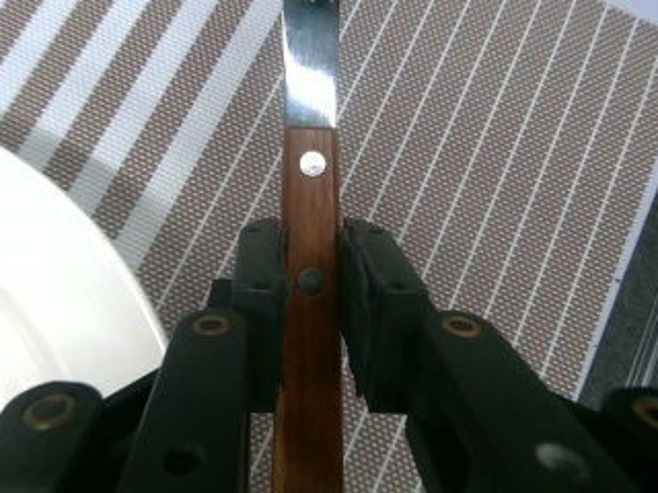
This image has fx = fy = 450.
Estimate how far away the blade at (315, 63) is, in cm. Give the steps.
Real span ~ 1.2 cm
Opposite edges: (286, 63), (338, 63)
Apparent span = 338 - 286 = 52 px
Distance = focal length * real span / apparent span = 450 * 1.2 / 52 = 10.4 cm
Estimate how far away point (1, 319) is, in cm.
13.4
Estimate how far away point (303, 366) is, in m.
0.092
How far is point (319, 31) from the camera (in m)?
0.100
